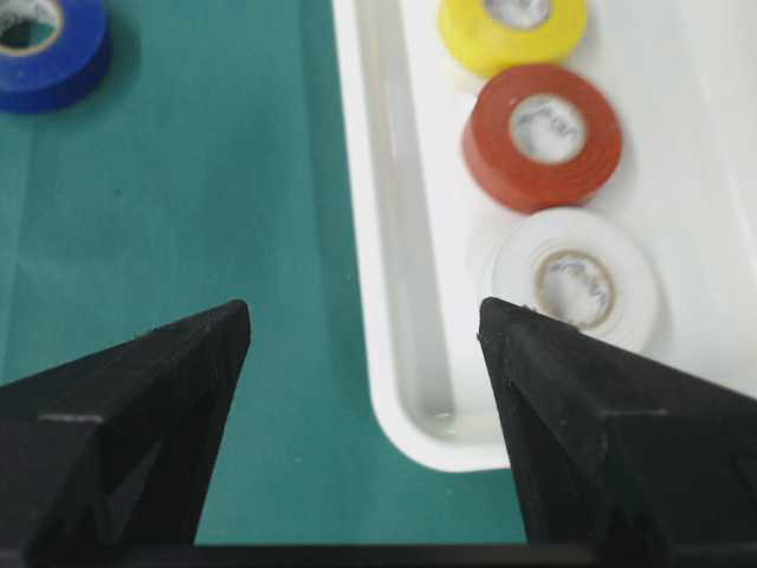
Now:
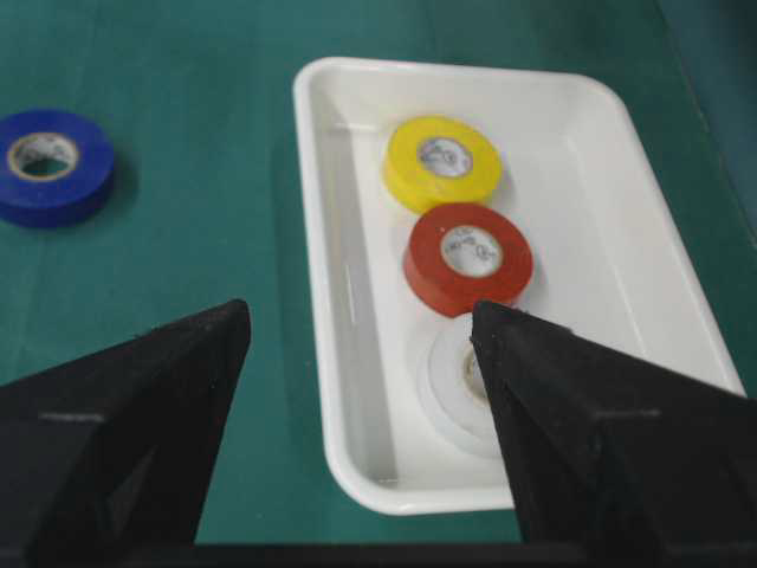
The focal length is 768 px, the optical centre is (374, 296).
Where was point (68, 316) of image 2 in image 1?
[67, 224]
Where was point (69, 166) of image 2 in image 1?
[54, 31]
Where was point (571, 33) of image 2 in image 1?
out of view
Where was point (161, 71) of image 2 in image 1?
out of view
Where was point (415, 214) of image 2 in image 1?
[479, 80]
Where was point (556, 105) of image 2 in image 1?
out of view
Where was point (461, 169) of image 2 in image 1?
[536, 17]
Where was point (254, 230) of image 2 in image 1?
[282, 105]
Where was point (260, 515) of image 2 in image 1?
[299, 458]
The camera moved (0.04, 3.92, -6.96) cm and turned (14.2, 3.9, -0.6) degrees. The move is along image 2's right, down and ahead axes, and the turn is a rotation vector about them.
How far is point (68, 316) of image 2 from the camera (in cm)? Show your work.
In image 1: (67, 224)
Lens distortion: small
With the camera's turn undone = (67, 224) rotated by (-14.2, -3.9, 0.6) degrees = (2, 413)
Parallax in y = 413 - 316 = 97 px
Pixels from centre = 413 - 296 = 117 px
Depth = (focal length * move down - pixels from centre * move ahead) / parallax = (768 * 3.92 - 117 * (-6.96)) / 97 = (3010.56 - (-814.32)) / 97 = 3824.88 / 97 = 39.4 cm
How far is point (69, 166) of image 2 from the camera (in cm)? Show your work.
In image 1: (54, 31)
Lens distortion: small
With the camera's turn undone = (54, 31) rotated by (-14.2, -3.9, 0.6) degrees = (11, 223)
Parallax in x = 11 - 69 = -58 px
Pixels from centre = 11 - 374 = -363 px
Depth = (focal length * move right - pixels from centre * move ahead) / parallax = (768 * 0.04 - (-363) * (-6.96)) / (-58) = (30.72 - 2526.48) / (-58) = -2495.76 / (-58) = 43.0 cm
